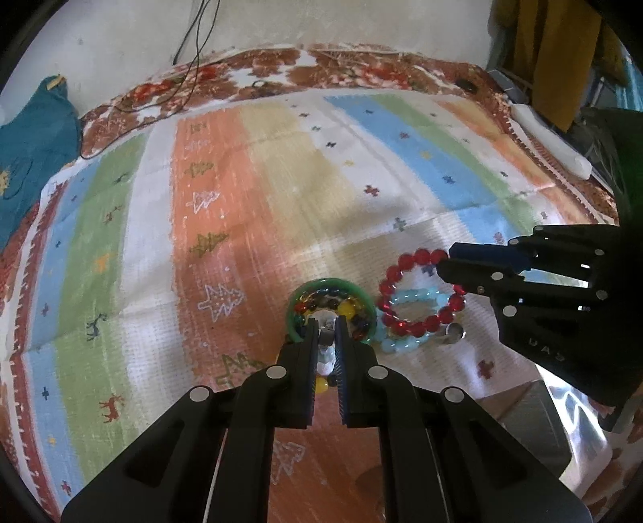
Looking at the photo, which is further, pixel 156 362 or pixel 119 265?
pixel 119 265

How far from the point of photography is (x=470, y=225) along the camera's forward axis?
269 millimetres

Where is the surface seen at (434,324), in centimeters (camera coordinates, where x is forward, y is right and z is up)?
(14.5, 7.0, -3.8)

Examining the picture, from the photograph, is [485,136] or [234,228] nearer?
[234,228]

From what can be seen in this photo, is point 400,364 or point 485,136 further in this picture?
point 485,136

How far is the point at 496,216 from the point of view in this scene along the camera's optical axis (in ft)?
0.952

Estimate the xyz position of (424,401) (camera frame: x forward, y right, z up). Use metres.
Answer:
(0.063, 0.030, -0.042)

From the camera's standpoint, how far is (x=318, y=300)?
205mm

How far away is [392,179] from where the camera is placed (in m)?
0.298

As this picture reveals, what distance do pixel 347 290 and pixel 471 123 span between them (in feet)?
2.021

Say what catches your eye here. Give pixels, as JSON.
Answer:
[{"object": "red bracelet", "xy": [414, 298]}, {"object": "green bangle", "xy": [332, 286]}]

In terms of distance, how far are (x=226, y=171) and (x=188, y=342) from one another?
0.713ft

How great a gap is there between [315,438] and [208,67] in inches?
33.92

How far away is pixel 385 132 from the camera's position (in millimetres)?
379

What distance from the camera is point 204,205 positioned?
0.830ft

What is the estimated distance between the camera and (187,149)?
31.1cm

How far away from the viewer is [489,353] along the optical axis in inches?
7.26

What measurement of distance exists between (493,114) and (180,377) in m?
0.993
